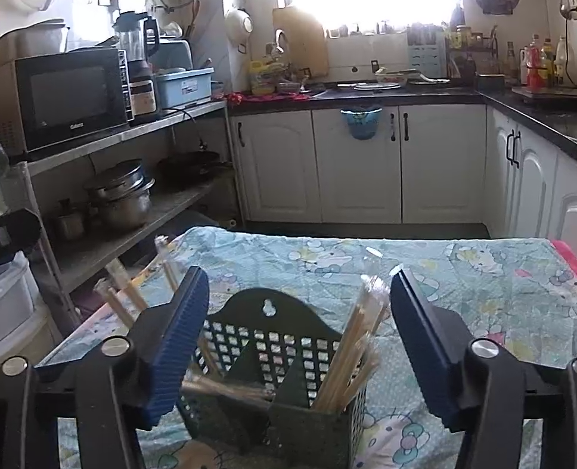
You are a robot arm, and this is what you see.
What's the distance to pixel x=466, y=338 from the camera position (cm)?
8.7 cm
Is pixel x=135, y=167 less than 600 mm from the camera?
no
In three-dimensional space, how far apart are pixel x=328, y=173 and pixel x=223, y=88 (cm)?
80.8 cm
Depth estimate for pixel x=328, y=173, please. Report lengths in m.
1.751 m
